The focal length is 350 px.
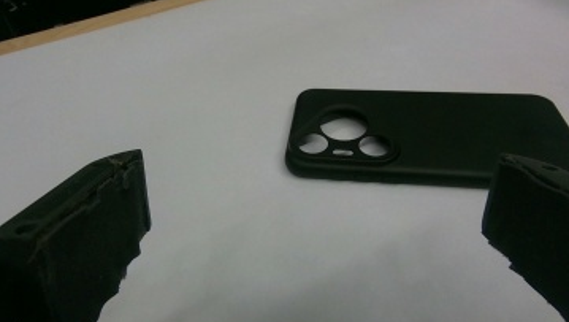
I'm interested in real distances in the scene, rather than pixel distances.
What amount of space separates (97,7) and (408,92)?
1744 mm

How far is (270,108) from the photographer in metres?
0.250

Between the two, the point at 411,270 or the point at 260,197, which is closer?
the point at 411,270

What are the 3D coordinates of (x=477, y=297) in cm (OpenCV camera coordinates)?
(8.4, 5.9, 15.0)

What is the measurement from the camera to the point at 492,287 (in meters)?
0.152

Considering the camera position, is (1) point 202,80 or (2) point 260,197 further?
(1) point 202,80

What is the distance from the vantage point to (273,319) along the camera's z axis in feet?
0.493

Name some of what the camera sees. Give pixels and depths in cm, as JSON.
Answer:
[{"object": "black case", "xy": [441, 138], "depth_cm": 20.1}]

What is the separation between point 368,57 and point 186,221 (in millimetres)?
197

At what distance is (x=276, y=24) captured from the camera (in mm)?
341

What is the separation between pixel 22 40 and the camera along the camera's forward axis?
1.339 ft

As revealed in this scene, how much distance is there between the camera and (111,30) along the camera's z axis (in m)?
0.362

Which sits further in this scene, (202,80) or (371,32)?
(371,32)

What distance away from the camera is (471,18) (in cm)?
31.8

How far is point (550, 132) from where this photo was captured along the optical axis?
7.78 inches

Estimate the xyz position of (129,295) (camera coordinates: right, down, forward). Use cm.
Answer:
(-7.3, 6.3, 16.2)

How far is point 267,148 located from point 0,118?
21.9 cm

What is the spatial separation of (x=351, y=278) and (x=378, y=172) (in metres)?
0.061
